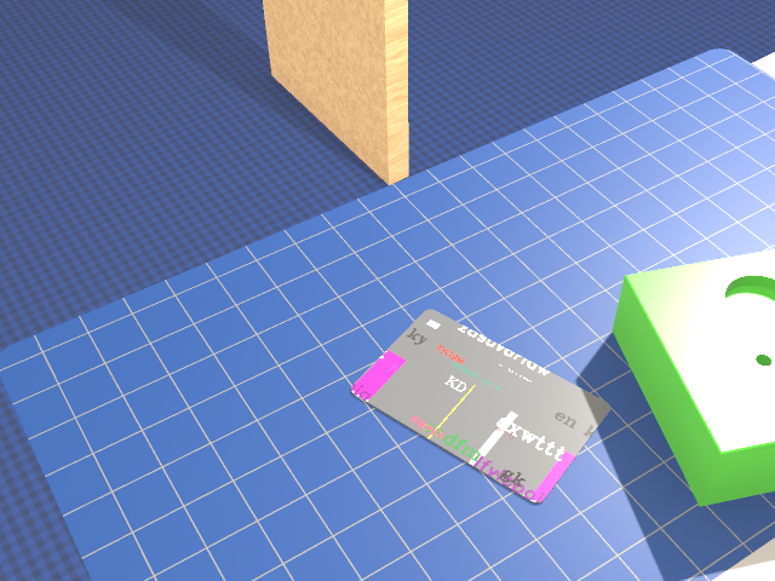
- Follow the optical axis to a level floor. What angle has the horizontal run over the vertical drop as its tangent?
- ~43 degrees
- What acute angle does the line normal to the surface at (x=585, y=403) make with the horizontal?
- ~90 degrees
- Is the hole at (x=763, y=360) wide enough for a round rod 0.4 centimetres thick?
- yes
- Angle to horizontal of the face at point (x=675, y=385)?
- ~90 degrees
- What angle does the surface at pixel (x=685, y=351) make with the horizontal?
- ~0 degrees
